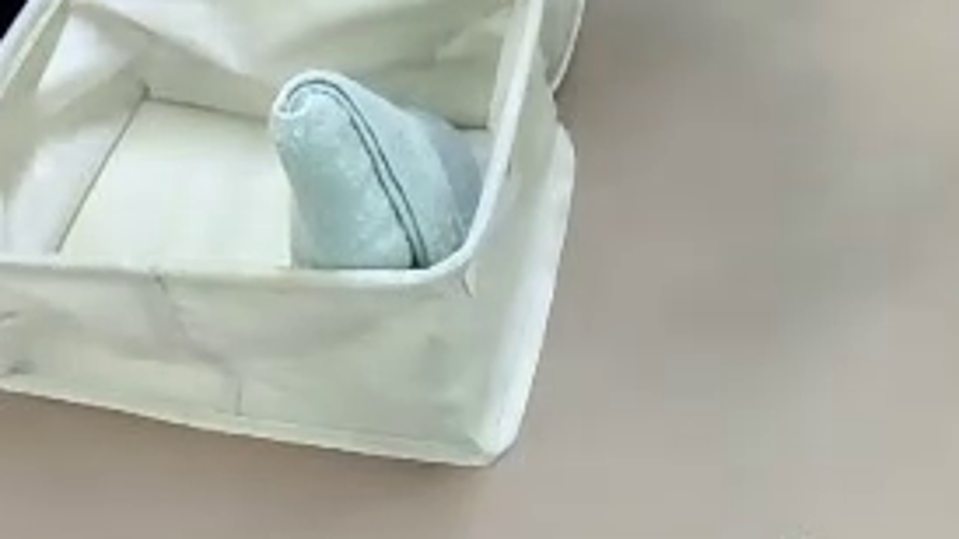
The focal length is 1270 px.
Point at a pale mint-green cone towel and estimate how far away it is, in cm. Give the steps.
Position in the image: (379, 173)
Edge pixels: (376, 96), (376, 267)
Size in the image = 267 - 96 = 171 px
Physical size ≈ 7.1 cm
Distance = focal length * physical size / size in the image = 1270 * 7.1 / 171 = 52.7 cm
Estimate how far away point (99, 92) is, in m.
0.725
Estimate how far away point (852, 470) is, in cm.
55.4
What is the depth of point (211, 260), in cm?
67.9
